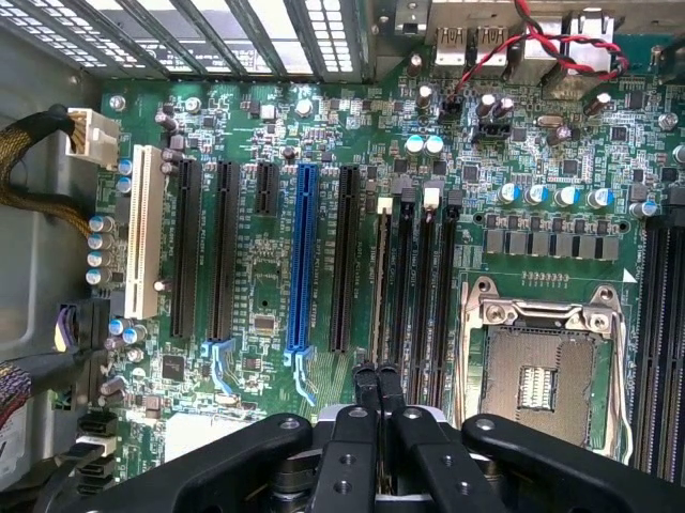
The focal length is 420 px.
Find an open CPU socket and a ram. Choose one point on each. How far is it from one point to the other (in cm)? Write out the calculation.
Open CPU socket: pixel (541, 379), depth ≈ 19.9 cm
Ram: pixel (383, 281), depth ≈ 20.5 cm
Offset across the image ≈ 8.8 cm
Depth offset = 20.5 - 19.9 = 0.6 cm
Straight-line distance = √(offset across the image² + depth offset²) = √(8.8² + 0.6²) = 8.8 cm
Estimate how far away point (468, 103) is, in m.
0.20
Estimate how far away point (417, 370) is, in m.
0.20
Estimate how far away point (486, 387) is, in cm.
20.1
